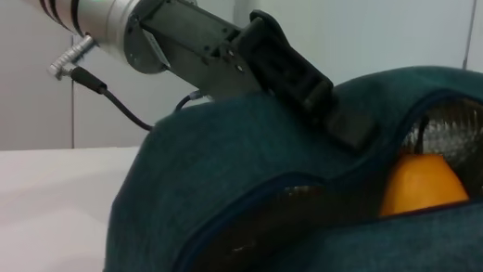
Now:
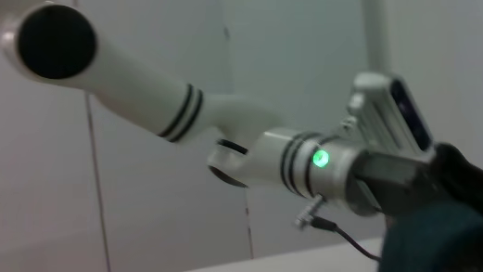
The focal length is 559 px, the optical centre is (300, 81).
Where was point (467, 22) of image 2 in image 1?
out of view
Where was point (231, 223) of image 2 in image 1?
[47, 97]
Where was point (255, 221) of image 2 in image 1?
[77, 99]
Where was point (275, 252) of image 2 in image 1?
[97, 135]
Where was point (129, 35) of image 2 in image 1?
out of view
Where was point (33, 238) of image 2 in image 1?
out of view
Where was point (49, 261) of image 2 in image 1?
out of view
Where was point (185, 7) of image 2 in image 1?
out of view
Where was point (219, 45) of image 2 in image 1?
out of view
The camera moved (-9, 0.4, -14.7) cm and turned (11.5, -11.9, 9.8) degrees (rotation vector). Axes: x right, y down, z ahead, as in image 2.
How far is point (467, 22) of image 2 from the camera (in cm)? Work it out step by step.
Same point in image 1: out of view, so can't triangulate
Depth by eye ≈ 98.9 cm
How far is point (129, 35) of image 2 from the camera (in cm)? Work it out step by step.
Same point in image 1: out of view, so can't triangulate
Depth by eye ≈ 149.7 cm
